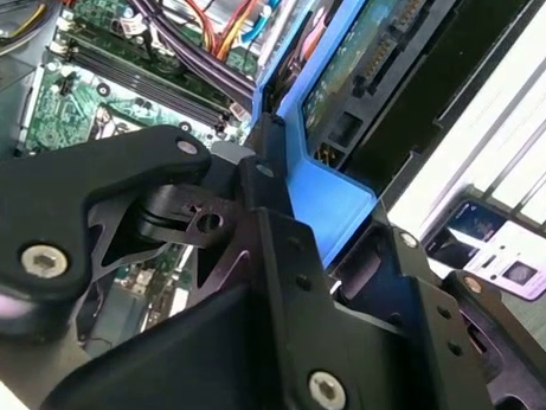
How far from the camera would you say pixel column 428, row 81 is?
Looks like 12.9 centimetres.
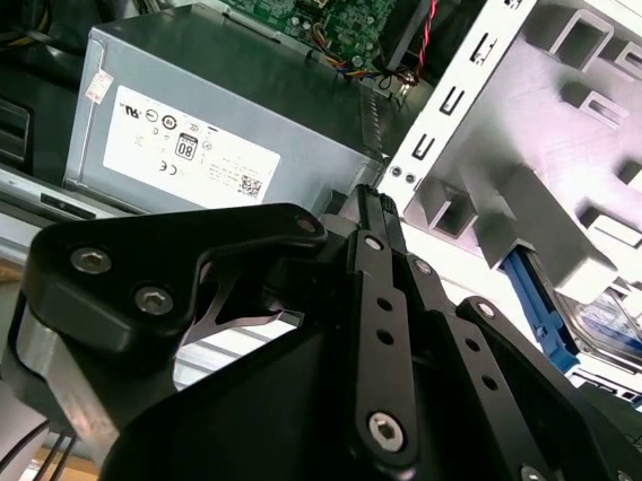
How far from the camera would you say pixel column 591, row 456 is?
Looks like 7.9 centimetres.
